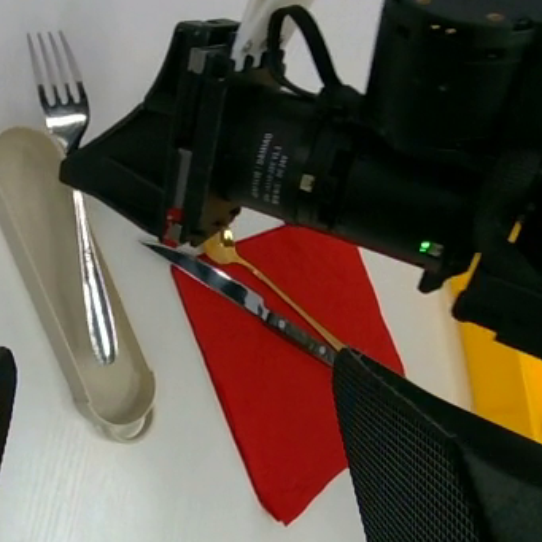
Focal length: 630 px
How long is a straight line from the fingertips to the red paper napkin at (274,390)?

My estimate: 33.5cm.

Tell me how much farther the gripper must advance to line up with the fork.

23.9cm ahead.

how much left or right till im lined up with the fork

Estimate: 6.8cm left.

Estimate the left/right move needed to align the gripper with the gold spoon.

3.2cm right or so.

Compute the distance along the gripper's forward axis from the finger tips to the gold spoon.

23.6cm ahead.

